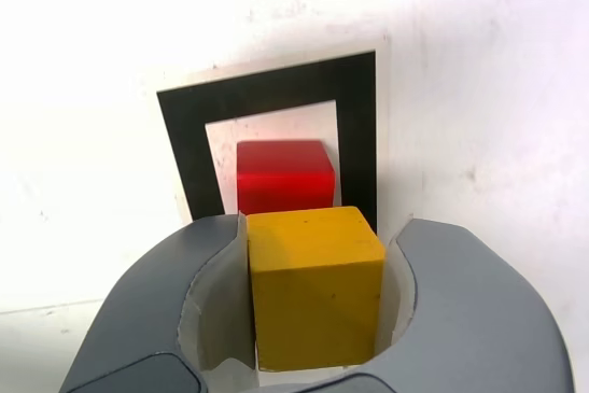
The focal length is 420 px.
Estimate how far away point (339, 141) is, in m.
0.20
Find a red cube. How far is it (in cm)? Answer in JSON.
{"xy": [284, 176], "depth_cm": 16.6}
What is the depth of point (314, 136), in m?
0.20
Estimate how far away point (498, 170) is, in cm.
21.0
